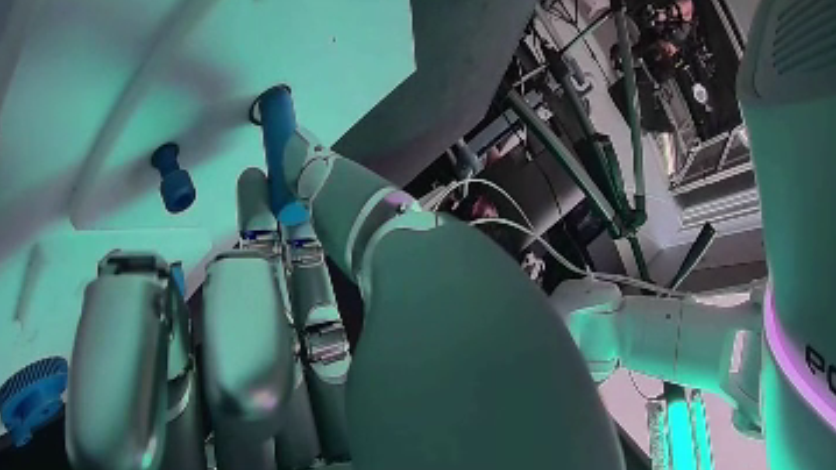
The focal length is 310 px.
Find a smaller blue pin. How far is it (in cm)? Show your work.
Pixel: (175, 184)
Edge pixels: (163, 147), (184, 211)
Size in the image = sqrt((184 - 163)^2 + (211 - 147)^2) = 67 px
Physical size: about 2.3 cm
Depth = focal length * physical size / size in the image = 310 * 2.3 / 67 = 10.6 cm
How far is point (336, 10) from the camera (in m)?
0.12
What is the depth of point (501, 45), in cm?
29.5
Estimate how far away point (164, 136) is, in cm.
10.0
